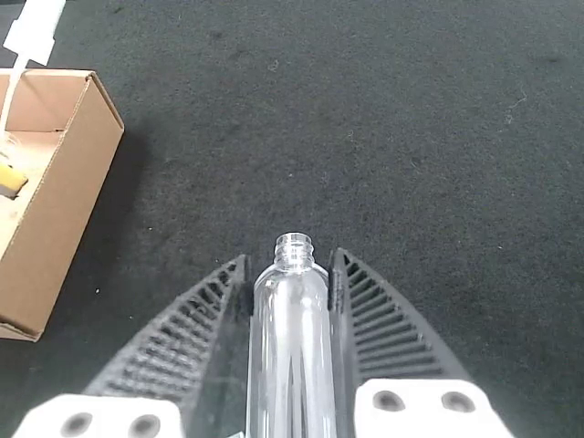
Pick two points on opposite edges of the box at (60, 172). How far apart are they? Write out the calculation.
Physical size ≈ 14.8 cm
Edges: (45, 325), (71, 70)
Apparent size = √((71 - 45)² + (325 - 70)²) = 256 px
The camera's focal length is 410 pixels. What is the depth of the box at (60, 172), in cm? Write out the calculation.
Depth = focal length · physical size / apparent size = 410 · 14.8 / 256 = 23.7 cm
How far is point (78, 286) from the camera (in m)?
0.242
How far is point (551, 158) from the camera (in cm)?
25.0
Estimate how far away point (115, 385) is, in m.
0.088
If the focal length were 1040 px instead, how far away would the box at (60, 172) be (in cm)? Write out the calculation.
Depth = focal length · physical size / apparent size = 1040 · 14.8 / 256 = 60.1 cm
